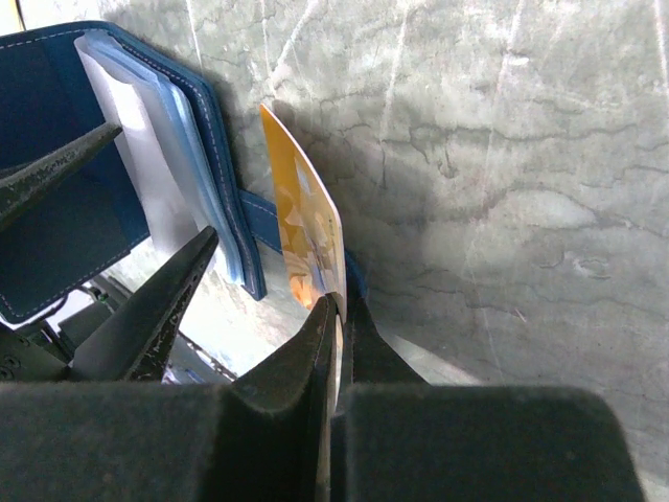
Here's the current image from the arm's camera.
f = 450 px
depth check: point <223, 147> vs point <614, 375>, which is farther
Of the two, point <223, 147> and point <614, 375>, the farther is point <223, 147>.
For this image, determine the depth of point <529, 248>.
The range from the camera to point <529, 248> is 9.0 cm.
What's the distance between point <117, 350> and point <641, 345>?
The straight-line distance between point <117, 350> and point <641, 345> is 15.4 cm.
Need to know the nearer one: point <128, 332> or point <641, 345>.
Between point <128, 332> and point <641, 345>, the one closer to the camera is point <641, 345>.
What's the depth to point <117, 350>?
Point <117, 350> is at a depth of 16.0 cm.
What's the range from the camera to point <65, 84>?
The distance from the camera to point <65, 84> is 17.9 cm.
